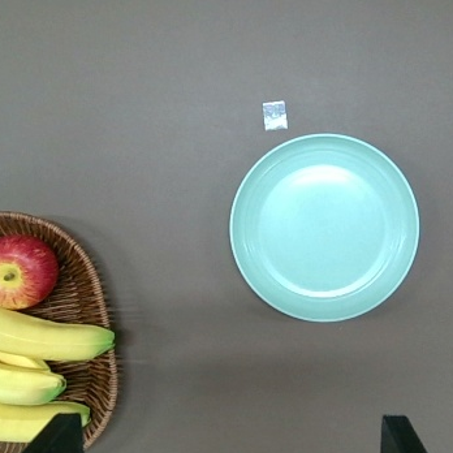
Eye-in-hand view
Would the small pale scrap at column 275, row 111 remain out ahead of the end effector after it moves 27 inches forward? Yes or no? No.
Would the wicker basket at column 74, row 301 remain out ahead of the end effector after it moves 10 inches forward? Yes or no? Yes.
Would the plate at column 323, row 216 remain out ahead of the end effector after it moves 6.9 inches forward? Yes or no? Yes.
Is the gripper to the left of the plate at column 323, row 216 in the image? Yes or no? Yes.
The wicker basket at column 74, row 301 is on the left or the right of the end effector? Left.
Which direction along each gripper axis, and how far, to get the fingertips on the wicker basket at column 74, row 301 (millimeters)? 198 millimeters to the left, then 44 millimeters down, then 380 millimeters forward.
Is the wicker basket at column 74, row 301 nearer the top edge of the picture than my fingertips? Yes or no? Yes.
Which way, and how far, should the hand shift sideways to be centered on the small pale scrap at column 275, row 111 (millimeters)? 20 millimeters to the right.
